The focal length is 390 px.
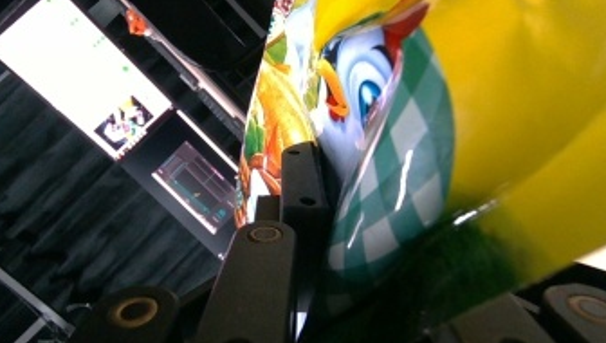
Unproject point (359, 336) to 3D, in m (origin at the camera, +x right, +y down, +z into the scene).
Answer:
(0.011, 0.031, 0.073)

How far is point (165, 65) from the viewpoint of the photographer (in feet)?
6.385

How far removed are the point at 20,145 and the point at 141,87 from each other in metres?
0.859

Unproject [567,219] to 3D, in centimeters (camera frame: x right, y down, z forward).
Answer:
(3.4, 0.6, 5.0)

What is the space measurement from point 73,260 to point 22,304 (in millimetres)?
326

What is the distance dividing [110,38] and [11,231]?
3.871 ft

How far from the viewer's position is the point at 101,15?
1.654 m

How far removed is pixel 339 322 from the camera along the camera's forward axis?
0.077 meters

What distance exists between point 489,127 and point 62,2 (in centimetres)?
198.6

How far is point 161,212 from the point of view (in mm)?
2128

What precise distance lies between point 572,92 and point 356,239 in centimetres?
3.9

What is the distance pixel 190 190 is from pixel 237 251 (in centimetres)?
176.9

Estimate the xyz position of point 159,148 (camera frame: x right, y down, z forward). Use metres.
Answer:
(-0.638, -0.100, 1.737)

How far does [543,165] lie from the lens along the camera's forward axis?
53 millimetres

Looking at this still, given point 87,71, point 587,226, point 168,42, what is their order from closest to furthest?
point 587,226 → point 168,42 → point 87,71

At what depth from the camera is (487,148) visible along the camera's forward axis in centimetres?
5.5

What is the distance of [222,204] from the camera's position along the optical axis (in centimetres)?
179.9

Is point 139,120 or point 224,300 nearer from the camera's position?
point 224,300

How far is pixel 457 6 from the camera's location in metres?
0.055

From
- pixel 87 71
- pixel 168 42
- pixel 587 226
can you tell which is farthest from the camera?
pixel 87 71

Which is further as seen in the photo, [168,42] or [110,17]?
[110,17]

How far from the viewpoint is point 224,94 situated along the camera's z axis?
1.377 m
